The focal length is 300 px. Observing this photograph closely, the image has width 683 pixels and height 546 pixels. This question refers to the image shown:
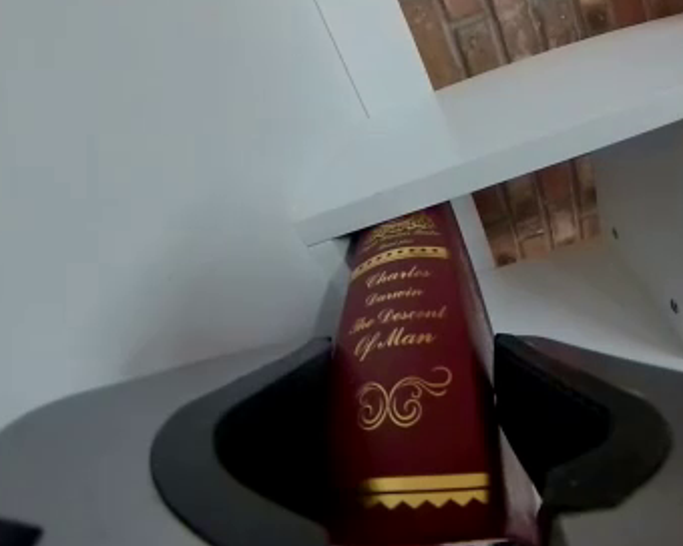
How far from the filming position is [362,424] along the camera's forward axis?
0.254ft

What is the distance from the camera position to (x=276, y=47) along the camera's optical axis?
0.561ft

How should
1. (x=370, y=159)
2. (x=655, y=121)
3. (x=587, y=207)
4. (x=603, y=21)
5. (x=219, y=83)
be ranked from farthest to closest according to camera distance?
(x=587, y=207)
(x=603, y=21)
(x=370, y=159)
(x=219, y=83)
(x=655, y=121)

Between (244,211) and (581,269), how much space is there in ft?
1.307

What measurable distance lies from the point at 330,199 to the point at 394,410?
10.6 cm

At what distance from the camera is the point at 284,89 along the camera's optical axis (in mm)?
172

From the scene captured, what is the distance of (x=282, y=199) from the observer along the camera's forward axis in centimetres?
15.5

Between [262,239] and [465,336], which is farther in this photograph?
[262,239]

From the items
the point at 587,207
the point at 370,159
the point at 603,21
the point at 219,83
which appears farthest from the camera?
the point at 587,207

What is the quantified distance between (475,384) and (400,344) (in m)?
0.023

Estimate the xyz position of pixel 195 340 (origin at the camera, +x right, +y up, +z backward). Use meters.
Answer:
(-0.048, -0.023, -0.102)

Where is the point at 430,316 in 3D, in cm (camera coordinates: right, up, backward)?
(2.6, -1.4, -9.0)

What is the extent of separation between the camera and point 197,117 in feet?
0.376

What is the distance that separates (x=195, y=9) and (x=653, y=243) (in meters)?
0.402

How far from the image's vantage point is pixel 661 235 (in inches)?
7.00

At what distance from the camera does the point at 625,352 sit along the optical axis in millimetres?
226

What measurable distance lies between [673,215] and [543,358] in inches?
9.34

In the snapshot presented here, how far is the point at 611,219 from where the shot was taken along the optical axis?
0.279 metres

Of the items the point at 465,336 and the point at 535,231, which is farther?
the point at 535,231

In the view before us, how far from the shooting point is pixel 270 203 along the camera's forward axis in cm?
14.7

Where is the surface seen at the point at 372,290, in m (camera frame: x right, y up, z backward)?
(0.010, -0.006, -0.103)

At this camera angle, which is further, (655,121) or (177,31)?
(177,31)

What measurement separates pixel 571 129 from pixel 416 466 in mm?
125
